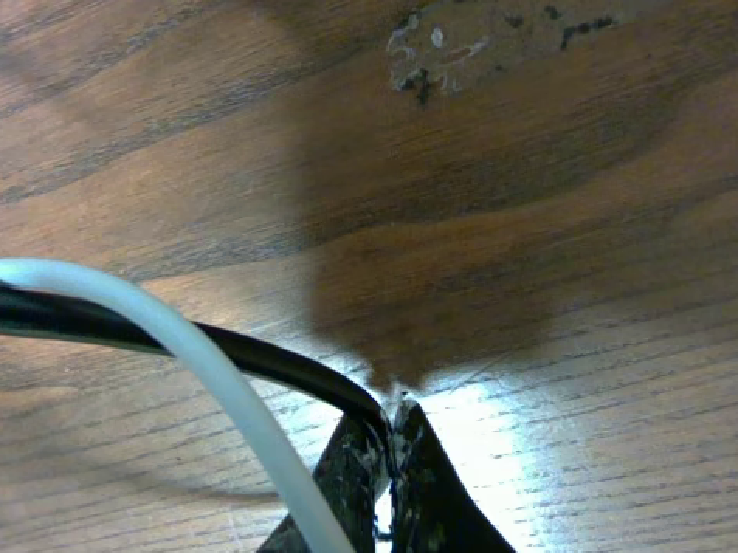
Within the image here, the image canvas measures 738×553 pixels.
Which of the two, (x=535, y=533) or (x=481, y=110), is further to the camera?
(x=535, y=533)

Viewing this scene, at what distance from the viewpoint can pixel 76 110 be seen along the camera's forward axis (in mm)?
102

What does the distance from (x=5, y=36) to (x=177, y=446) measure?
96mm

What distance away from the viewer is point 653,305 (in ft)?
0.315

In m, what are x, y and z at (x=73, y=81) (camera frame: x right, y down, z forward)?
(-0.060, -0.039, 0.101)

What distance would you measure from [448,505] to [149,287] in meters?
0.081

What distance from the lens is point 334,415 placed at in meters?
0.112

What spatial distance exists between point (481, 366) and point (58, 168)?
0.325 feet

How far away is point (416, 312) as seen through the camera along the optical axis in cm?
10.3

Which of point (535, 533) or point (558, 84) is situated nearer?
point (558, 84)

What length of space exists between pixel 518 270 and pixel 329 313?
0.129 ft

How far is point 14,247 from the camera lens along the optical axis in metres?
0.114

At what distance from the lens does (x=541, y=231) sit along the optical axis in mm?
95

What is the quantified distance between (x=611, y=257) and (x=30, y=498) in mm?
156

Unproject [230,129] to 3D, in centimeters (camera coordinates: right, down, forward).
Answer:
(-2.7, -2.9, 9.9)

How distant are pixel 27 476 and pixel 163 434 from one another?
0.045 m

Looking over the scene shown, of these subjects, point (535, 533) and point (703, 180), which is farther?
point (535, 533)

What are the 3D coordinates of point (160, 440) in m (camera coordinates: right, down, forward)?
(-0.051, 0.040, 0.123)

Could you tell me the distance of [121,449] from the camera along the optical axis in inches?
4.93

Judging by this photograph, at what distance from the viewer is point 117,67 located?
0.099 meters

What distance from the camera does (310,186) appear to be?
0.100 metres
